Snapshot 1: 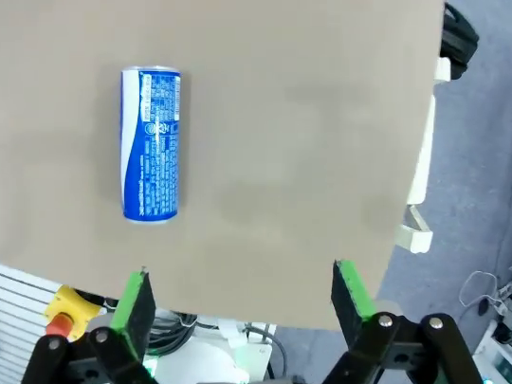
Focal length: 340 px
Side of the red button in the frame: left.
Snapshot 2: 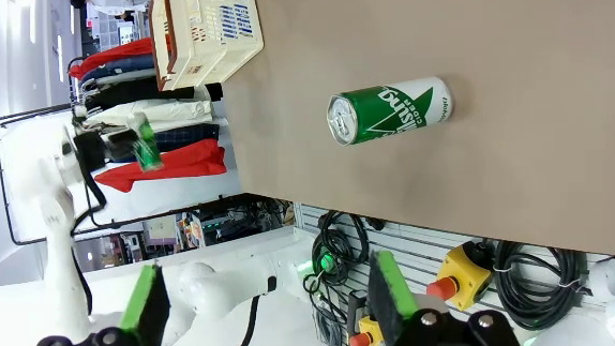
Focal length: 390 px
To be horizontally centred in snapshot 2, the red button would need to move left.
